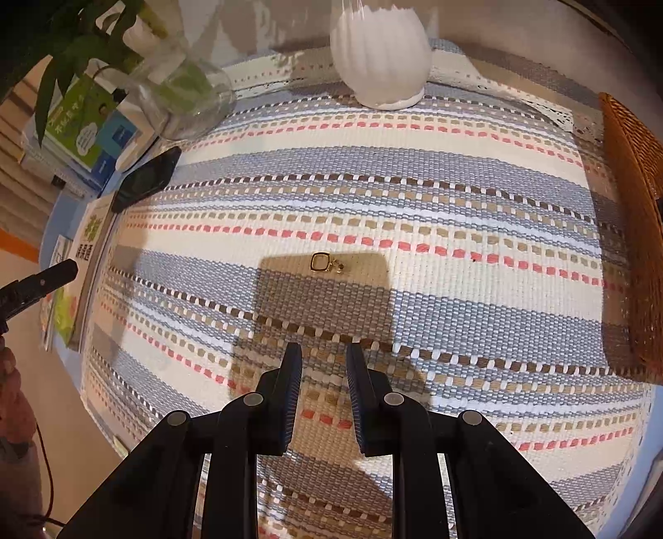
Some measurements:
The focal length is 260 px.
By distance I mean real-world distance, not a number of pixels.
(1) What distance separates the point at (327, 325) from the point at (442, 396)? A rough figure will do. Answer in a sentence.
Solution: A straight line from the point at (327, 325) to the point at (442, 396) would be 9 cm long.
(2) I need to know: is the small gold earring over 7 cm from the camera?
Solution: Yes.
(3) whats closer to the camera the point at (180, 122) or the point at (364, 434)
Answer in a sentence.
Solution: Of the two, the point at (180, 122) and the point at (364, 434), the one nearest the camera is the point at (364, 434).
